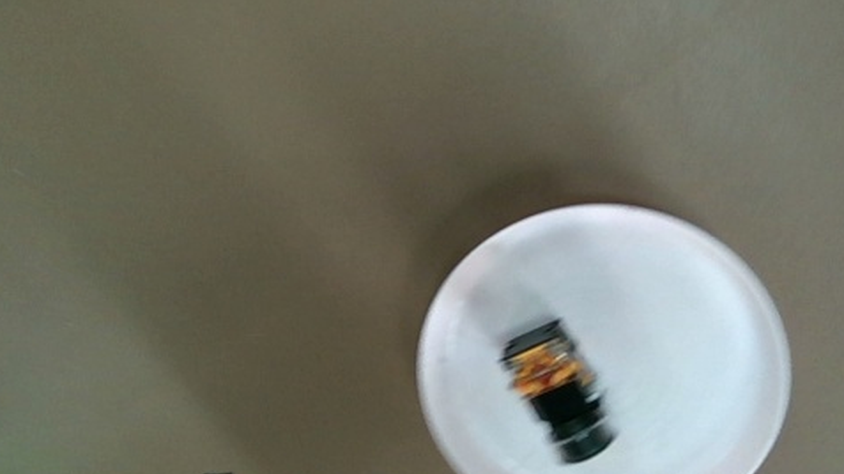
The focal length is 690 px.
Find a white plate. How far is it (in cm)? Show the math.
Pixel: (671, 319)
Opposite edges: (429, 427), (775, 312)
Apparent span = sqrt((775 - 429)^2 + (427 - 312)^2) = 365 px
True span ≈ 18.8 cm
Depth = focal length * true span / apparent span = 690 * 18.8 / 365 = 35.5 cm
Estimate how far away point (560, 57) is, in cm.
32.5
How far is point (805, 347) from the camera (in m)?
0.345
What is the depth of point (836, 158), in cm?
31.8
